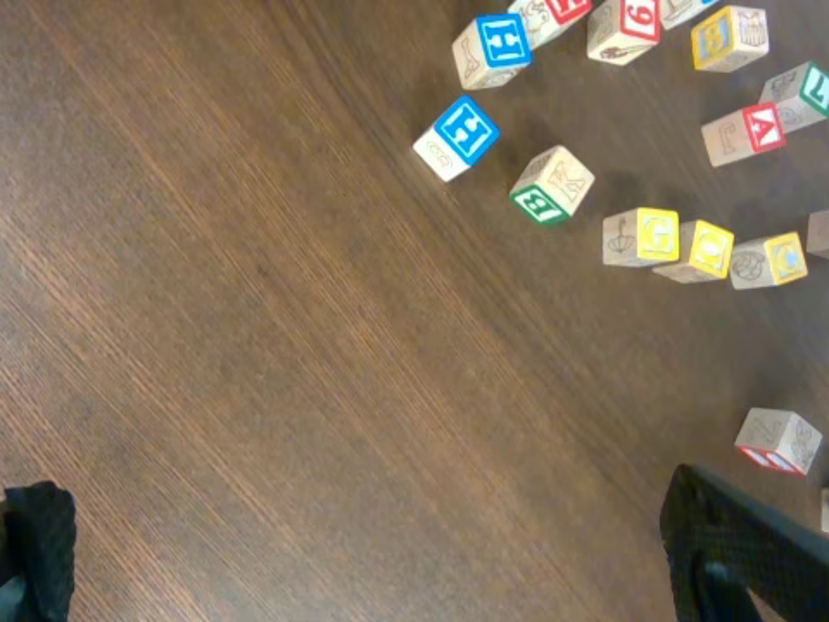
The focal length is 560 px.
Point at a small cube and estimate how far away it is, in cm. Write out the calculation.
Location: (778, 439)
Opposite edges: (768, 466), (790, 412)
Span in the image = sqrt((790 - 768)^2 + (466 - 412)^2) = 58 px
Physical span ≈ 3.9 cm
Depth = focal length * physical span / span in the image = 560 * 3.9 / 58 = 37.7 cm
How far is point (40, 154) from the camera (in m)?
0.276
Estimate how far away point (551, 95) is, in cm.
35.8
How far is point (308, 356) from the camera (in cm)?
30.5
